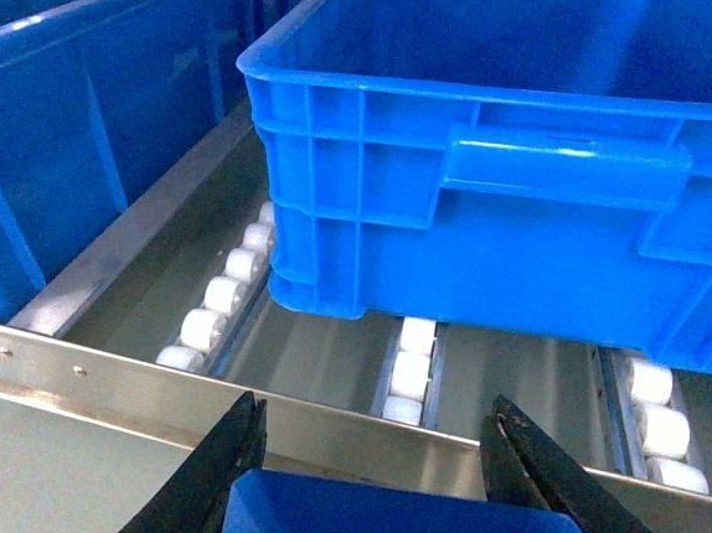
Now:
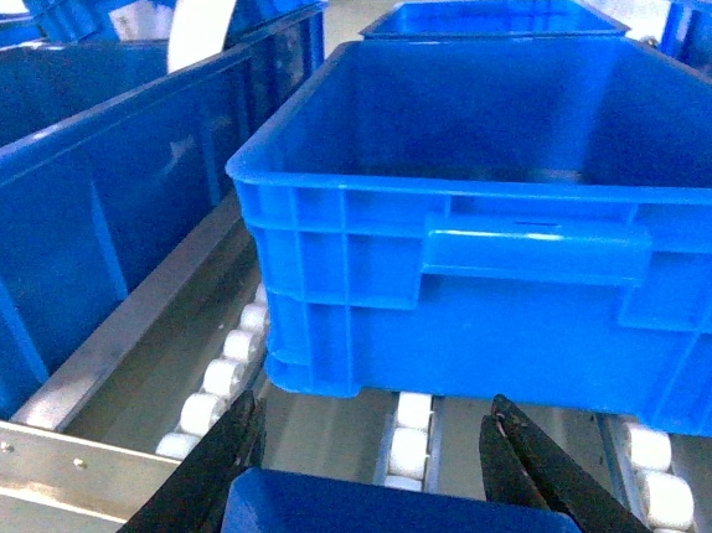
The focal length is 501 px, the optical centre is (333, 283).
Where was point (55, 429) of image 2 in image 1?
[53, 335]
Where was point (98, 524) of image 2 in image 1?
[99, 432]
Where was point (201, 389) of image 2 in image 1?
[202, 305]
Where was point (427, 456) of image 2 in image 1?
[428, 380]
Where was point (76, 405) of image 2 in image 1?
[74, 314]
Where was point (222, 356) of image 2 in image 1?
[224, 274]
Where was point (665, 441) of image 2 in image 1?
[667, 377]
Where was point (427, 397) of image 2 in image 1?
[431, 323]
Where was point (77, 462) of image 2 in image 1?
[77, 369]
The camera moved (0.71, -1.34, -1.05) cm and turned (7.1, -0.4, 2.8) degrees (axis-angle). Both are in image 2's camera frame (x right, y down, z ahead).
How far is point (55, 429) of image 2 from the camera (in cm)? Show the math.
Same point in image 1: (53, 335)
Lens distortion: small
Corrected for the turn = (53, 335) rotated by (-7.1, 0.4, -2.8) degrees = (56, 412)
Disparity in y = 412 - 429 = -17 px
Pixels from centre = 412 - 283 = 129 px
Depth = (focal length * move down - pixels from centre * move ahead) / disparity = (501 * (-1.34) - 129 * (-1.05)) / (-17) = (-671.34 - (-135.45)) / (-17) = -535.89 / (-17) = 31.5 cm
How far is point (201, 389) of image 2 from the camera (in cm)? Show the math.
Same point in image 1: (202, 305)
Lens distortion: small
Corrected for the turn = (202, 305) rotated by (-7.1, 0.4, -2.8) degrees = (207, 374)
Disparity in y = 374 - 389 = -15 px
Pixels from centre = 374 - 283 = 91 px
Depth = (focal length * move down - pixels from centre * move ahead) / disparity = (501 * (-1.34) - 91 * (-1.05)) / (-15) = (-671.34 - (-95.55)) / (-15) = -575.79 / (-15) = 38.4 cm
